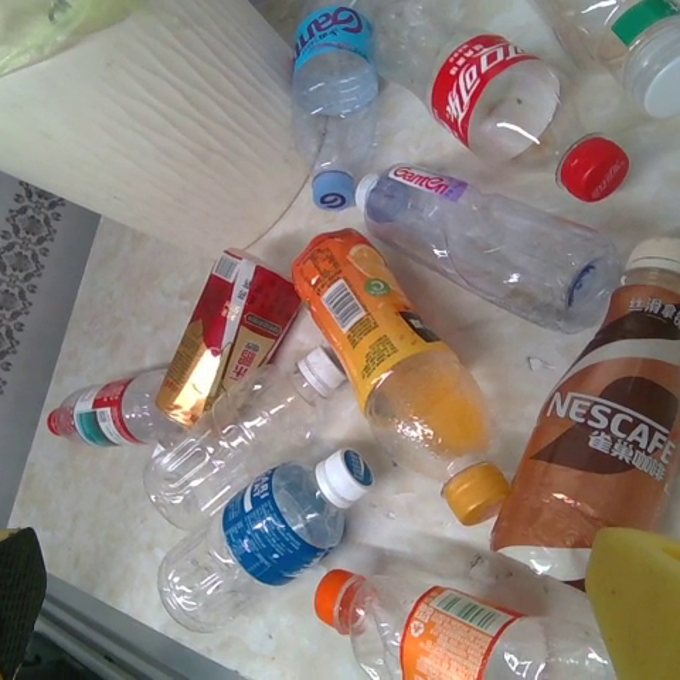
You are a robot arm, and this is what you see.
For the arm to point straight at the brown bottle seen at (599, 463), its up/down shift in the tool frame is 64 millimetres down.
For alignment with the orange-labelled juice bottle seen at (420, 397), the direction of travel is right.
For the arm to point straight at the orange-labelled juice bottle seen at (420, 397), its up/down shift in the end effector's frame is 76 millimetres down.
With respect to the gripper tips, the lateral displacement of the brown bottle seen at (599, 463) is 113 millimetres right.
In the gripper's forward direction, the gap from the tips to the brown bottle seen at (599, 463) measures 107 millimetres.
